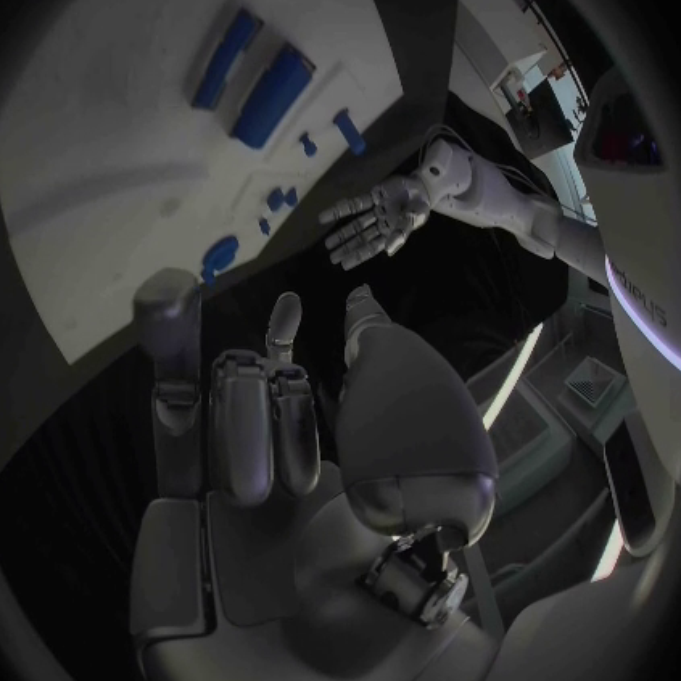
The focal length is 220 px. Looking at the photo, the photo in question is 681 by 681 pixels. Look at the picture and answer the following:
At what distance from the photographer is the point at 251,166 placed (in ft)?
0.639

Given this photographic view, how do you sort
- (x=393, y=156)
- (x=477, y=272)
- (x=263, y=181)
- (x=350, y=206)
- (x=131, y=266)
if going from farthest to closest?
1. (x=477, y=272)
2. (x=393, y=156)
3. (x=350, y=206)
4. (x=263, y=181)
5. (x=131, y=266)

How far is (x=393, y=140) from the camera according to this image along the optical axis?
40.6 cm

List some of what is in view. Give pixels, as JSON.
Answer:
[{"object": "block", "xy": [269, 95]}]

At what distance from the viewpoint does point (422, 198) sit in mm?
315

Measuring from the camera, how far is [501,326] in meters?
1.145

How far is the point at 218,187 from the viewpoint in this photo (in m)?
0.177

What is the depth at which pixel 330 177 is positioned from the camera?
1.237ft

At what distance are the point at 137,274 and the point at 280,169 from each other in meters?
0.204

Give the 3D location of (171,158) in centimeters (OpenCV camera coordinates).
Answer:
(-12.1, -10.9, 10.5)

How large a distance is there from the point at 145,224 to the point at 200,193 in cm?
5.8

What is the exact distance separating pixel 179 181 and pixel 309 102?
0.137m

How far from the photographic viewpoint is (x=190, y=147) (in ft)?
0.375

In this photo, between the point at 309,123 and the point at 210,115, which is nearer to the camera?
the point at 210,115

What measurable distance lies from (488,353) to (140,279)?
1.505 meters

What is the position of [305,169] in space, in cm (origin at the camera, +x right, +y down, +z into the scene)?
(-4.9, -20.6, 28.3)

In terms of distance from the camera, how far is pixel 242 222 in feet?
0.936

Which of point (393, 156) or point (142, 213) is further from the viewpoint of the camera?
point (393, 156)
